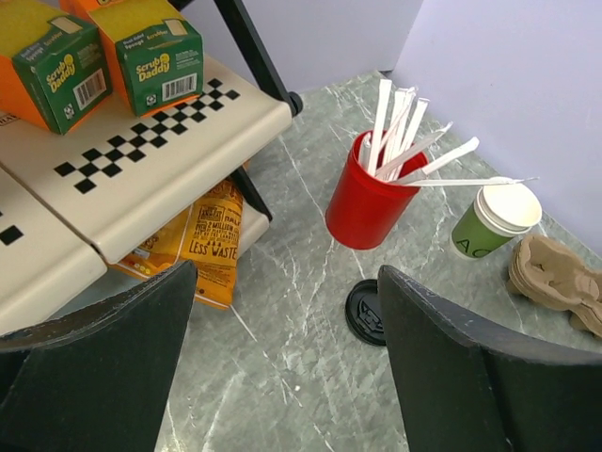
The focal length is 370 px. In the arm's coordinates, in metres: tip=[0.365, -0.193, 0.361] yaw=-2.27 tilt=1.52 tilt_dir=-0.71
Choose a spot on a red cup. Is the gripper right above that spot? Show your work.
Red cup: pixel (367, 206)
Spot straight below the gripper: (243, 419)
Gap right in the picture ≈ 0.136 m
Gap up in the picture ≈ 0.249 m
Picture right, in the arm's axes = (cos(yaw), sin(yaw)) = (cos(-2.27), sin(-2.27)) = (-0.644, -0.765)
Picture up, in the arm's axes = (-sin(yaw), cos(yaw)) = (0.765, -0.644)
Move = gap right * picture right + gap up * picture up = 0.136 * (-0.644, -0.765) + 0.249 * (0.765, -0.644) = (0.103, -0.264) m
Goal = tip + move = (0.365, -0.193) + (0.103, -0.264) = (0.468, -0.457) m
Length of the move = sqrt(0.103^2 + (-0.264)^2) = 0.283 m
Lined up (within 0.02 m)? 0.283 >= 0.02, so no
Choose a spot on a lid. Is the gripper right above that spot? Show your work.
Lid: pixel (362, 306)
Spot straight below the gripper: (243, 419)
Gap right in the picture ≈ 0.146 m
Gap up in the picture ≈ 0.143 m
Picture right, in the arm's axes = (cos(yaw), sin(yaw)) = (cos(-2.27), sin(-2.27)) = (-0.644, -0.765)
Picture up, in the arm's axes = (-sin(yaw), cos(yaw)) = (0.765, -0.644)
Move = gap right * picture right + gap up * picture up = 0.146 * (-0.644, -0.765) + 0.143 * (0.765, -0.644) = (0.015, -0.204) m
Goal = tip + move = (0.365, -0.193) + (0.015, -0.204) = (0.380, -0.397) m
Length of the move = sqrt(0.015^2 + (-0.204)^2) = 0.205 m
Lined up (within 0.02 m)? 0.205 >= 0.02, so no
